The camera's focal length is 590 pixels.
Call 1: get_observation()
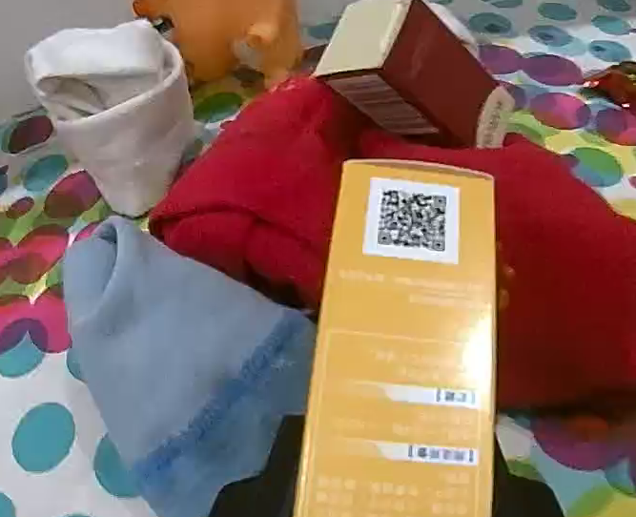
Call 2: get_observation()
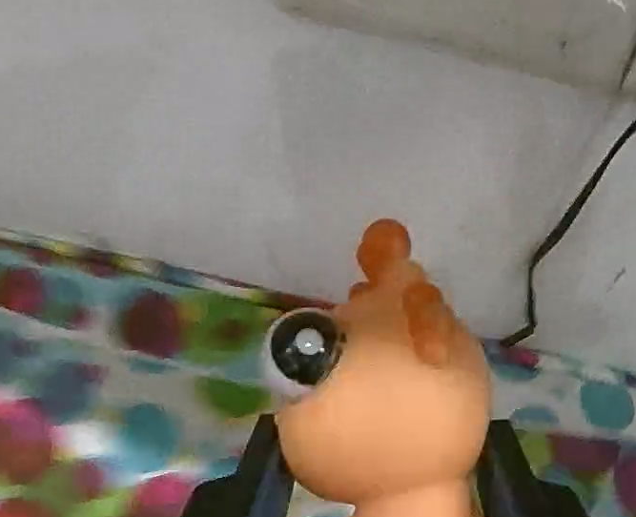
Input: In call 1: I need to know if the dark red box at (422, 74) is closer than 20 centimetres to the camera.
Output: yes
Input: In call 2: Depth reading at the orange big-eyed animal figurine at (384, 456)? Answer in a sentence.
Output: The depth of the orange big-eyed animal figurine at (384, 456) is 9.5 centimetres.
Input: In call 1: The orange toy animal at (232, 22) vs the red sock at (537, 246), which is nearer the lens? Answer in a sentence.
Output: Comparing the orange toy animal at (232, 22) and the red sock at (537, 246), the smaller distance from the camera belongs to the red sock.
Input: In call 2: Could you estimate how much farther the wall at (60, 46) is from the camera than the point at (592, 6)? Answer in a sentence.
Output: With the point at (592, 6) set to zero depth, the wall at (60, 46) sits at 5.1 centimetres.
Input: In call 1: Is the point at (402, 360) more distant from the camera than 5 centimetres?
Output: yes
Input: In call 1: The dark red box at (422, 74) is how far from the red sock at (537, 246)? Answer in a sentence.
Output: A straight line from the red sock at (537, 246) to the dark red box at (422, 74) would be 6.1 centimetres long.
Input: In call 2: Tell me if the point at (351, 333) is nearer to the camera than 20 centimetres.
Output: yes
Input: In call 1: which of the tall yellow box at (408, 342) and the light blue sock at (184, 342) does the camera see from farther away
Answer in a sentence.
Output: Between the tall yellow box at (408, 342) and the light blue sock at (184, 342), the more distant from the lens is the light blue sock.
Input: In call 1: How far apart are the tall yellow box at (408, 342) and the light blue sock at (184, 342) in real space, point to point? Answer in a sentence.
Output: The real-world distance between the tall yellow box at (408, 342) and the light blue sock at (184, 342) is approximately 6.2 centimetres.
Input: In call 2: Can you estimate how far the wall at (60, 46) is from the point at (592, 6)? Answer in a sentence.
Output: The wall at (60, 46) lies at a distance from the point at (592, 6) of about 15.0 centimetres.
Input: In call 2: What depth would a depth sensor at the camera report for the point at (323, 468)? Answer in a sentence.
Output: Measured from the camera, the point at (323, 468) is 9.8 centimetres away.
